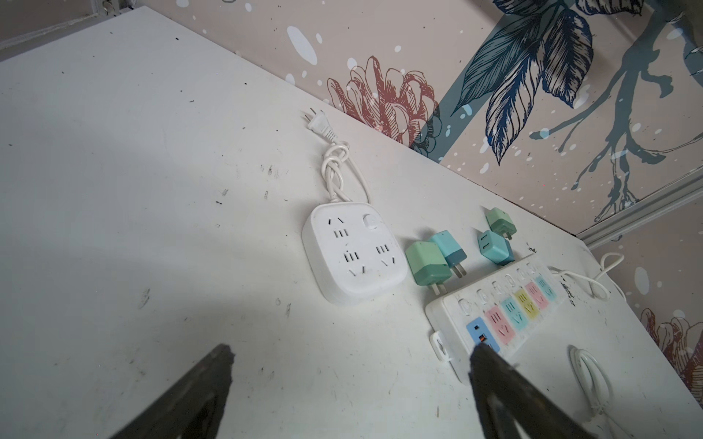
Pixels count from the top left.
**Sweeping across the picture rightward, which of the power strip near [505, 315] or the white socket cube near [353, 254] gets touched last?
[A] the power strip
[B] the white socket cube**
[A]

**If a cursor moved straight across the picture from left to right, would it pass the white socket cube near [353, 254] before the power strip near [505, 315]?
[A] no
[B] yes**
[B]

